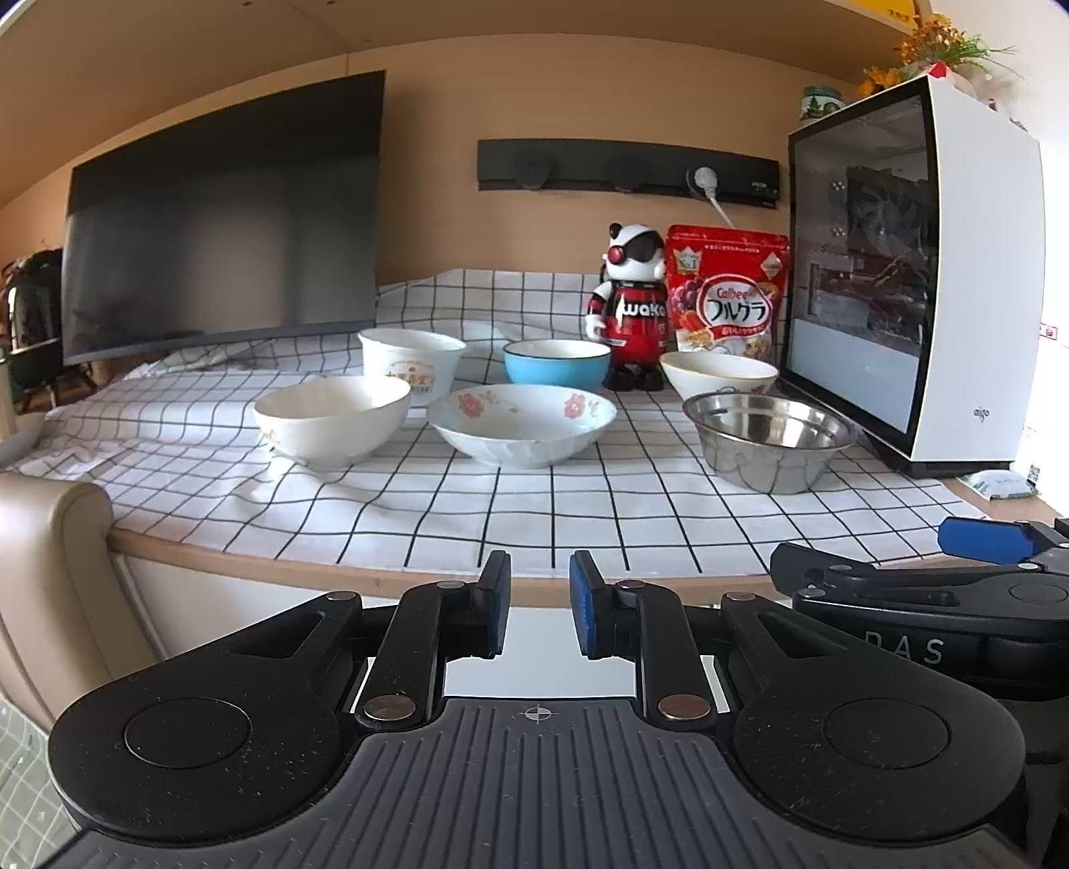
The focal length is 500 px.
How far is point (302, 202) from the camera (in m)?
0.636
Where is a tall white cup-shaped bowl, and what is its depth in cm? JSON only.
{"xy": [411, 365], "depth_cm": 58.5}
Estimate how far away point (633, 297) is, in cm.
66.4
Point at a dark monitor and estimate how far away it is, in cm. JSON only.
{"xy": [221, 228], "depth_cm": 64.1}
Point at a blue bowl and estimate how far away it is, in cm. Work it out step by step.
Location: (556, 361)
Endpoints: (503, 357), (609, 368)
Size in the image = sqrt((609 - 503)^2 + (368 - 357)^2) = 107 px
Actual size ≈ 12.9 cm
Depth = focal length * actual size / size in the image = 500 * 12.9 / 107 = 60.3 cm
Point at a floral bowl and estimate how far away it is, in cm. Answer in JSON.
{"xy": [522, 425], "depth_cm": 55.1}
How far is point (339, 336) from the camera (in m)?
0.750
